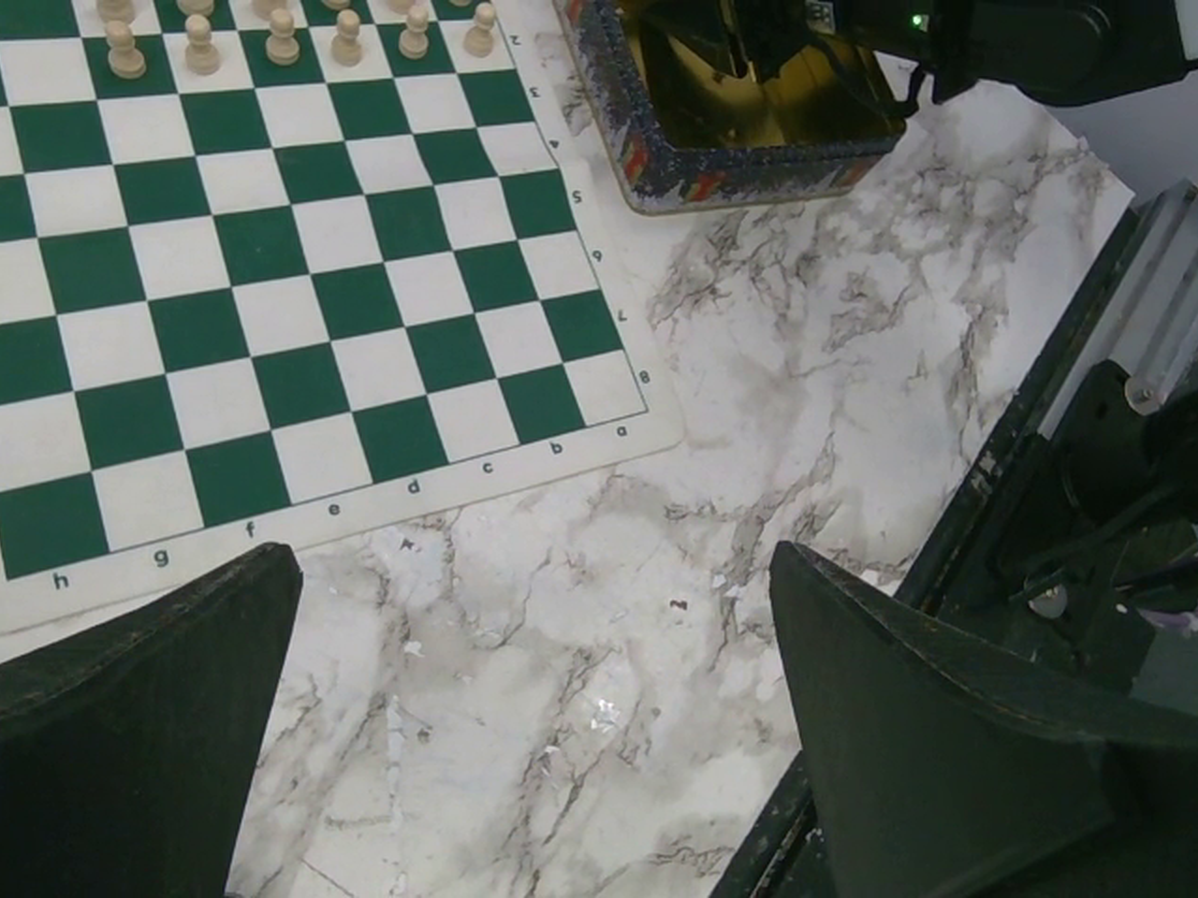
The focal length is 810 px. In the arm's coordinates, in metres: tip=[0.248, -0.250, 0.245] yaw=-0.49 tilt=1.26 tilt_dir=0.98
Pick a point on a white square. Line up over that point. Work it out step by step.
White square: at (30, 431)
Spot straight below the gripper: (402, 686)
Gap right in the image ~ -0.161 m
Gap up in the image ~ 0.099 m
Image right, in the arm's axes = (cos(yaw), sin(yaw)) = (cos(-0.49), sin(-0.49)) = (0.882, -0.471)
Image up, in the arm's axes = (-sin(yaw), cos(yaw)) = (0.471, 0.882)
Move = gap right * image right + gap up * image up = -0.161 * (0.882, -0.471) + 0.099 * (0.471, 0.882) = (-0.095, 0.163) m
Goal = tip + move = (0.248, -0.250) + (-0.095, 0.163) = (0.153, -0.087) m
Length of the move = sqrt((-0.095)**2 + 0.163**2) = 0.189 m
Lined up already (within 0.02 m)? 0.189 >= 0.02, so no
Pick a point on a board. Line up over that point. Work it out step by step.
Board: at (274, 326)
Spot straight below the gripper: (402, 686)
Gap right in the image ~ -0.072 m
Gap up in the image ~ 0.162 m
Image right, in the arm's axes = (cos(yaw), sin(yaw)) = (cos(-0.49), sin(-0.49)) = (0.882, -0.471)
Image up, in the arm's axes = (-sin(yaw), cos(yaw)) = (0.471, 0.882)
Move = gap right * image right + gap up * image up = -0.072 * (0.882, -0.471) + 0.162 * (0.471, 0.882) = (0.013, 0.177) m
Goal = tip + move = (0.248, -0.250) + (0.013, 0.177) = (0.261, -0.073) m
Length of the move = sqrt(0.013**2 + 0.177**2) = 0.177 m
Lined up already (within 0.02 m)? 0.177 >= 0.02, so no
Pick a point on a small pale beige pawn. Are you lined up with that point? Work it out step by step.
Small pale beige pawn: at (279, 45)
Spot straight below the gripper: (402, 686)
Gap right in the image ~ -0.088 m
Gap up in the image ~ 0.322 m
Image right, in the arm's axes = (cos(yaw), sin(yaw)) = (cos(-0.49), sin(-0.49)) = (0.882, -0.471)
Image up, in the arm's axes = (-sin(yaw), cos(yaw)) = (0.471, 0.882)
Move = gap right * image right + gap up * image up = -0.088 * (0.882, -0.471) + 0.322 * (0.471, 0.882) = (0.074, 0.325) m
Goal = tip + move = (0.248, -0.250) + (0.074, 0.325) = (0.322, 0.075) m
Length of the move = sqrt(0.074**2 + 0.325**2) = 0.333 m
Lined up (within 0.02 m)? 0.333 >= 0.02, so no
